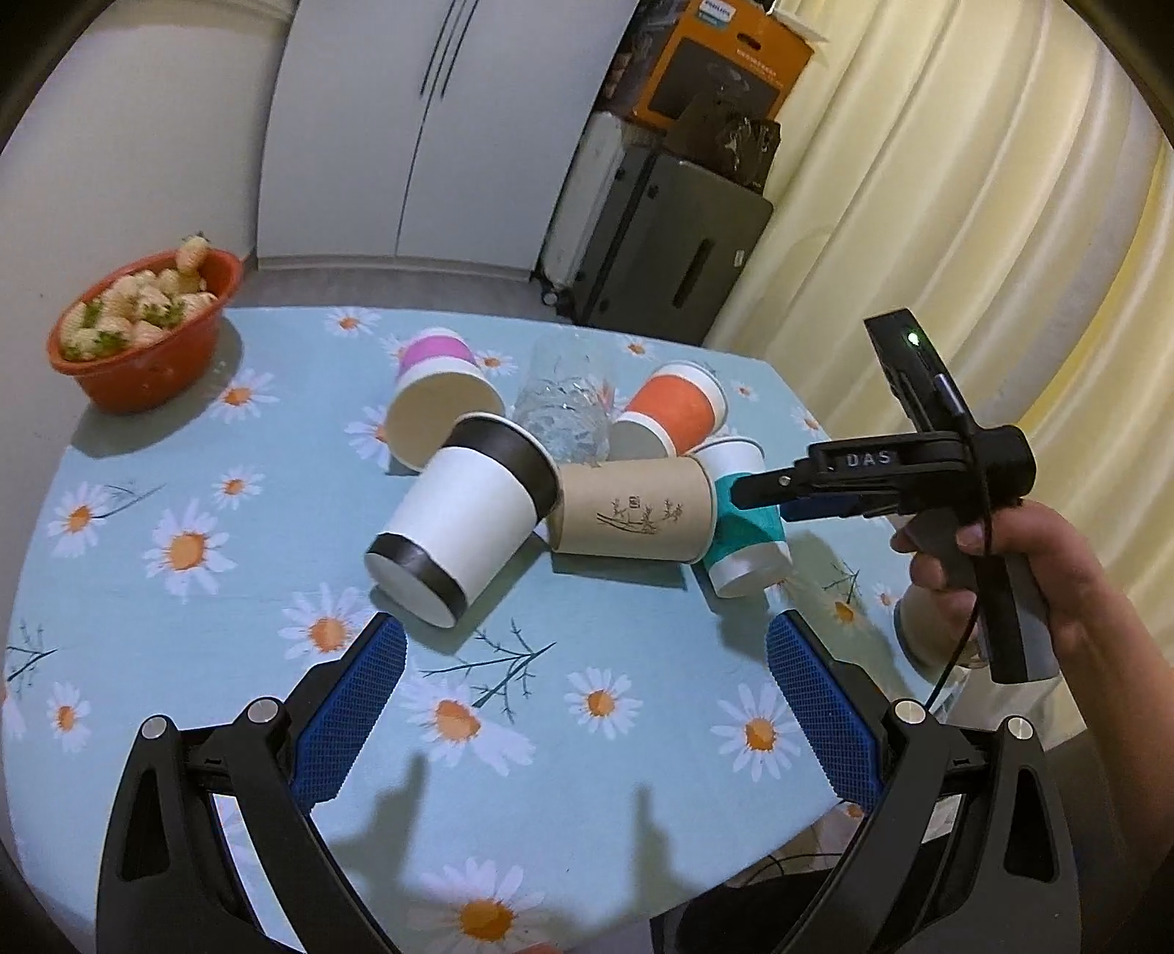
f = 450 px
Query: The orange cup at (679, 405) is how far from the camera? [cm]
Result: That's 32.4 centimeters.
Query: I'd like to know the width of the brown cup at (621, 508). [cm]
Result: Around 5.6 centimeters, I'd say.
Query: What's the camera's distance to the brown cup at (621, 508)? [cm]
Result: It's about 24.6 centimeters away.
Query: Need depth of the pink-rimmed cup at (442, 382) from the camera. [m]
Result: Depth: 0.240 meters.
